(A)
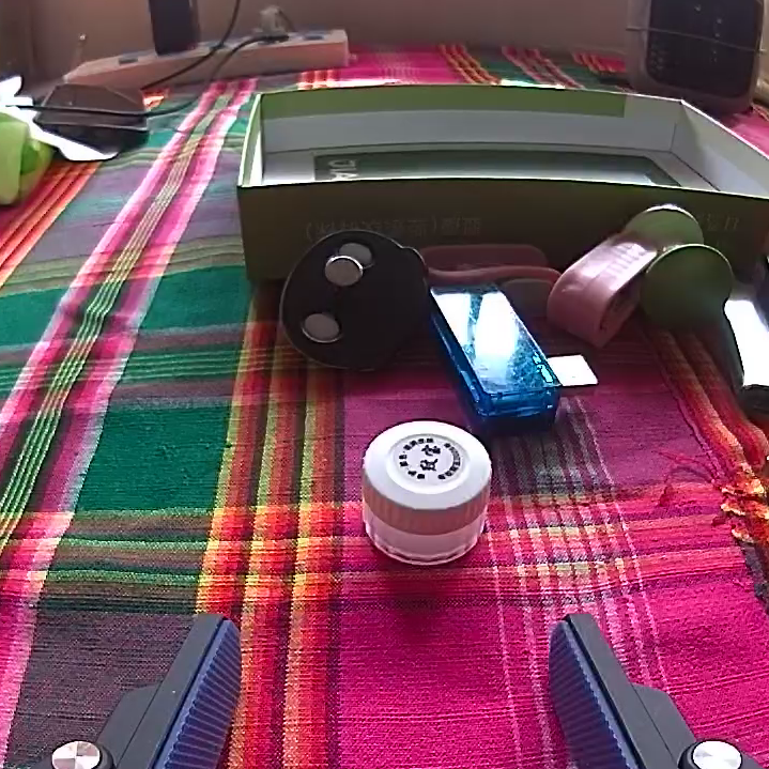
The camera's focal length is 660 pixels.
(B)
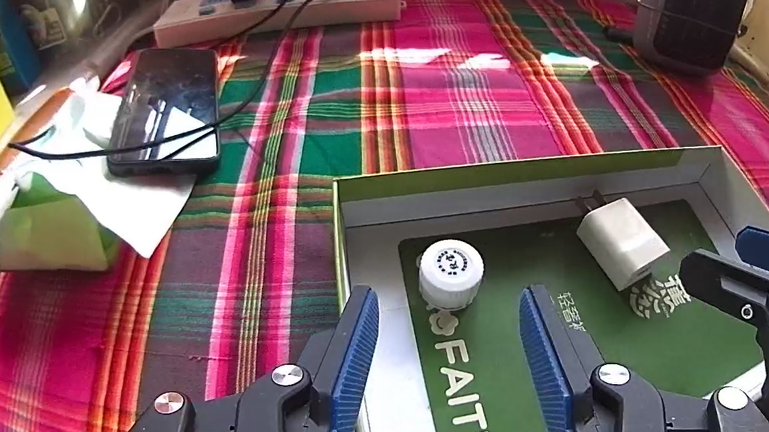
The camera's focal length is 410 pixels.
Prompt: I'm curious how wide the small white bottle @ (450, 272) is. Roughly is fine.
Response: Looks like 3 cm.

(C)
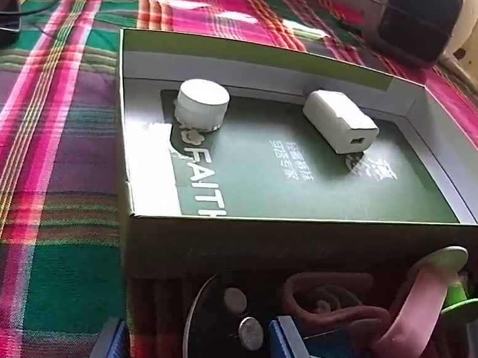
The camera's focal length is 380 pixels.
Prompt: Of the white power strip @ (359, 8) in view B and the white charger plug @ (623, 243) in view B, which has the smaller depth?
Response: Going with the white charger plug.

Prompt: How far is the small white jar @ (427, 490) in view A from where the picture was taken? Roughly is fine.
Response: It's about 13 cm away.

